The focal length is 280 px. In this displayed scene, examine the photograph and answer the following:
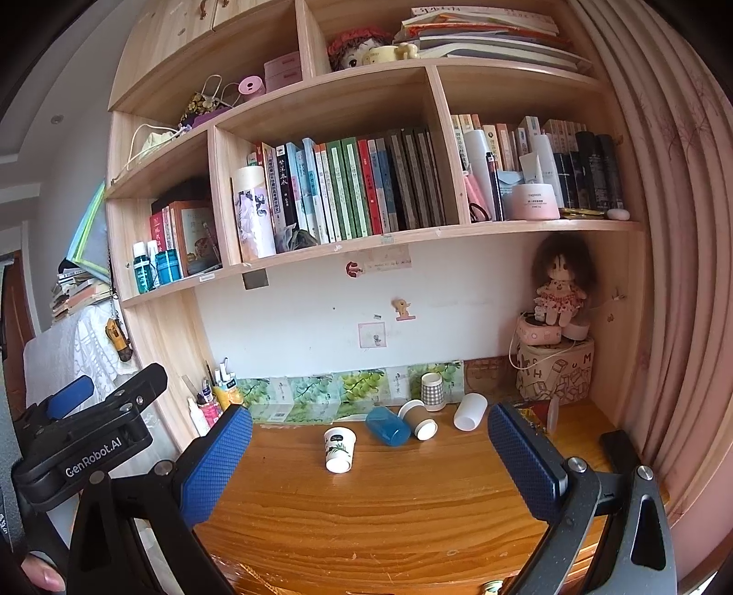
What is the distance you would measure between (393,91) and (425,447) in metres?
0.727

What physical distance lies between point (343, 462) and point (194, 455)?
20.51 inches

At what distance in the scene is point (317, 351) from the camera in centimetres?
79.0

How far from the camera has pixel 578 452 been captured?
1.403ft

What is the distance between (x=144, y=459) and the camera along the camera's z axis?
0.553 m

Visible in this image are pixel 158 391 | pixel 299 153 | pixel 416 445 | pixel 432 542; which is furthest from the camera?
pixel 416 445

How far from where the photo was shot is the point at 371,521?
411 millimetres

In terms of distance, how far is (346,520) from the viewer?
0.419 meters

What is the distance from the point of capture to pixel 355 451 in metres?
0.609

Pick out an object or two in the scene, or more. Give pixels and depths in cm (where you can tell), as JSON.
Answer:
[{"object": "box", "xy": [556, 365], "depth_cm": 56.5}, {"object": "brown paper cup", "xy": [418, 419], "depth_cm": 60.9}, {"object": "checked cup", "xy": [433, 391], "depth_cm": 69.7}, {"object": "plain white cup", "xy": [470, 411], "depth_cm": 60.0}, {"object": "curtain", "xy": [678, 275]}, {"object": "blue cup", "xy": [387, 426], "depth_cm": 61.0}]

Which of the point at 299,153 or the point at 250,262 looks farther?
the point at 299,153

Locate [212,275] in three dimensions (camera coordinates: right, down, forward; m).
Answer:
(-0.281, -0.084, 0.442)

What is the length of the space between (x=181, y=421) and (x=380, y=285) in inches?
27.20

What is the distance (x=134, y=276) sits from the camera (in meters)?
0.537

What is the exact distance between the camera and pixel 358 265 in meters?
0.706

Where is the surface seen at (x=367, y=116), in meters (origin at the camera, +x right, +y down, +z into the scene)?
(-0.007, -0.435, 0.481)

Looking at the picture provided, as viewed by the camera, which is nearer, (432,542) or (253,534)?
(432,542)

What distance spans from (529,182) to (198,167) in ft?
2.384
